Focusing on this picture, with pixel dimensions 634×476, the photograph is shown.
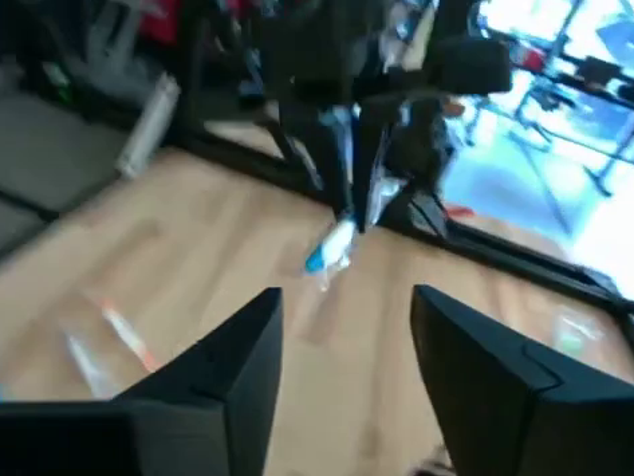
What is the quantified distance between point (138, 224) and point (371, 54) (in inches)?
14.87

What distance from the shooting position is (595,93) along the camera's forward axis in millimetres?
3721

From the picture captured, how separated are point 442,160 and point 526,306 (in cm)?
23.6

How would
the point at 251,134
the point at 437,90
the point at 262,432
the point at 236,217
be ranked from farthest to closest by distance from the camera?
the point at 251,134
the point at 236,217
the point at 437,90
the point at 262,432

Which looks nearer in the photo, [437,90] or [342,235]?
[437,90]

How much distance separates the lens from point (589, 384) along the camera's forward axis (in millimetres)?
62

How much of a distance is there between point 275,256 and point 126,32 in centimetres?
185.0

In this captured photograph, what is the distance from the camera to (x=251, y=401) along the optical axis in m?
0.070

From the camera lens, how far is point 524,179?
3.416m

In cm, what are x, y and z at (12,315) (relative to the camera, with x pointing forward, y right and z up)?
(37.2, -26.3, -6.7)

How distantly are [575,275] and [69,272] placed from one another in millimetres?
704

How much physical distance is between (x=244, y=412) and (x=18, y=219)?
512 mm

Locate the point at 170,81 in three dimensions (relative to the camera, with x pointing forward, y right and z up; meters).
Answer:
(0.624, -0.211, 0.227)

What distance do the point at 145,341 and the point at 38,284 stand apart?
0.389 feet

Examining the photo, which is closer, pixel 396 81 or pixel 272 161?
pixel 396 81

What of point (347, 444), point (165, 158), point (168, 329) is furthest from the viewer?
point (165, 158)

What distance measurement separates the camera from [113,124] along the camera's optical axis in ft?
2.271

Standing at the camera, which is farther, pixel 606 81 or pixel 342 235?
pixel 606 81

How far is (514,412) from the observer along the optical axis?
65 mm

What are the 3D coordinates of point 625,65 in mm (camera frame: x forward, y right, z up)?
(3779, 2709, 1518)

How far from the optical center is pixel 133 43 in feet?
6.339

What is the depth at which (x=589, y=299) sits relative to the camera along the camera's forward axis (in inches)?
25.97

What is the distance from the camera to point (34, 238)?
451 millimetres
